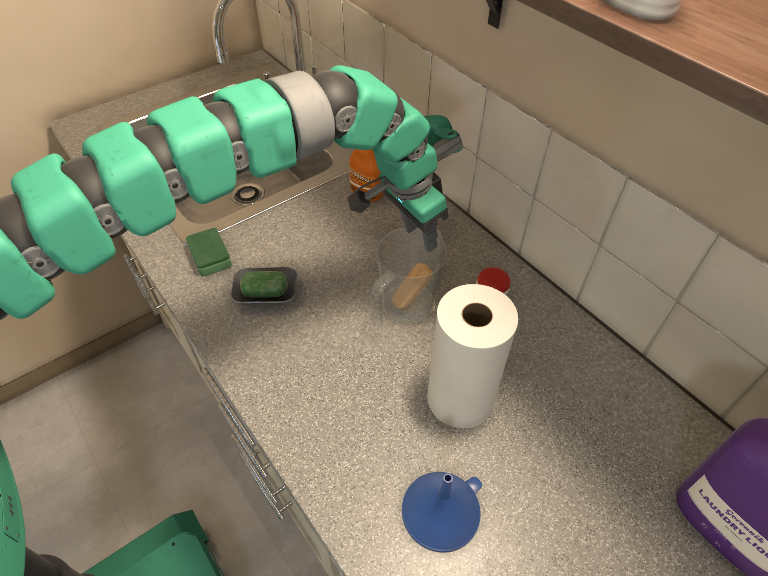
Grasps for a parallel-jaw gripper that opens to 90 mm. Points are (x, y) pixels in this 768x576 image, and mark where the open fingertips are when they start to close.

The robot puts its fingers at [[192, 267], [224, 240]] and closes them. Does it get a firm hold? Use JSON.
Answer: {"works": true}

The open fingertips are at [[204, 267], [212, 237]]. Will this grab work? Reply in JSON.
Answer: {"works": false, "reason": "finger_hits_object"}

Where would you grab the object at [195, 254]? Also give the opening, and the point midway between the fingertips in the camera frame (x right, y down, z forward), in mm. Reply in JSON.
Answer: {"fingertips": [[189, 262], [230, 248]], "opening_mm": 85, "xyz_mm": [-352, -66, 1173]}

